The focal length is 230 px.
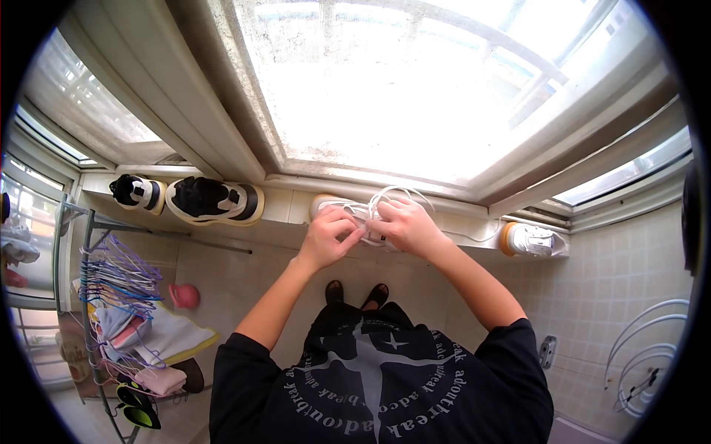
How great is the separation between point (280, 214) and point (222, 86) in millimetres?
359

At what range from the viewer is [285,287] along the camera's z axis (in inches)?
15.73

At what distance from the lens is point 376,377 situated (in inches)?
10.89

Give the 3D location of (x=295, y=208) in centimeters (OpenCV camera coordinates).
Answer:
(-13.1, -2.2, 54.7)

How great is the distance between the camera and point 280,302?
39.0 centimetres

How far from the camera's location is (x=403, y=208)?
400mm

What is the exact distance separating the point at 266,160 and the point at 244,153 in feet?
0.175

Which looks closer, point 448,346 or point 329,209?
point 448,346

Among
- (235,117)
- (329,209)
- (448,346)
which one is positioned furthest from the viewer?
(329,209)

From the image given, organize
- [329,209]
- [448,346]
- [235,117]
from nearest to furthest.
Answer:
[235,117]
[448,346]
[329,209]

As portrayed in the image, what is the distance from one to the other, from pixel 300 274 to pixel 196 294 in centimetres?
148.3

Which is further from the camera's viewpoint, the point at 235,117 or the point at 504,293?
the point at 504,293

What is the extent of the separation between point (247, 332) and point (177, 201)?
36.8 centimetres

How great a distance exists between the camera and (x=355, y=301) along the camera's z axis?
61.09 inches

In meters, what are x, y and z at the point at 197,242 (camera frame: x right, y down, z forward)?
(-1.400, 0.237, 1.767)

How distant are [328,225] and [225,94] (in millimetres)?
278

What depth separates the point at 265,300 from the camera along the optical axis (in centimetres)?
39.2

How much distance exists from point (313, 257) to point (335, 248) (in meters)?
0.044

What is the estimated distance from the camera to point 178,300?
1.237 metres

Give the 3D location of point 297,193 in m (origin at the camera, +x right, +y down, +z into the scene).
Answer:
(-0.128, -0.057, 0.551)

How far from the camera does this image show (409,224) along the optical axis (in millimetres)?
382

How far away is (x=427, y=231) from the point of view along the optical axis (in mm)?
383
